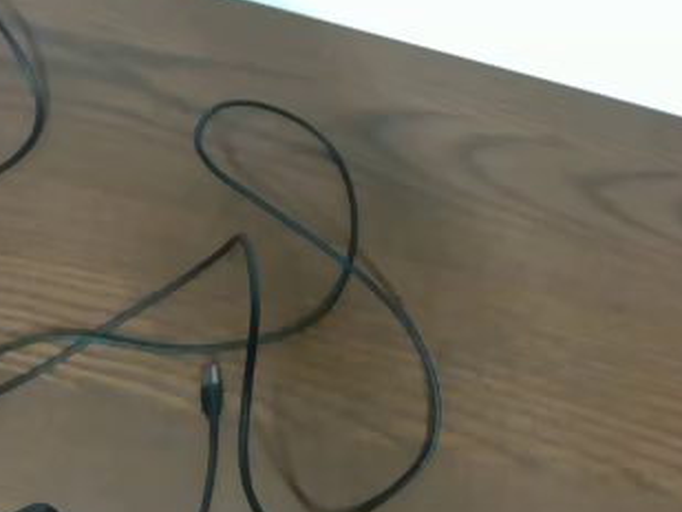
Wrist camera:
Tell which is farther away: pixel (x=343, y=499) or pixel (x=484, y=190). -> pixel (x=484, y=190)
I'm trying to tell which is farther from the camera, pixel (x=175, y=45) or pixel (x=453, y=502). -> pixel (x=175, y=45)
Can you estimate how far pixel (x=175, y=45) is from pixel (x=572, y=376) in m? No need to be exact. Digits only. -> 0.41
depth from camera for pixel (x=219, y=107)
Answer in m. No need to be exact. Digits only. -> 0.59
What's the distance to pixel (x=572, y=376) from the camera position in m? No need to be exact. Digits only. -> 0.52
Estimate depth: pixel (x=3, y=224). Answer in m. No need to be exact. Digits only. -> 0.52
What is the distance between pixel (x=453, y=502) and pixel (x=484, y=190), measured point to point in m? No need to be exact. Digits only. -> 0.25
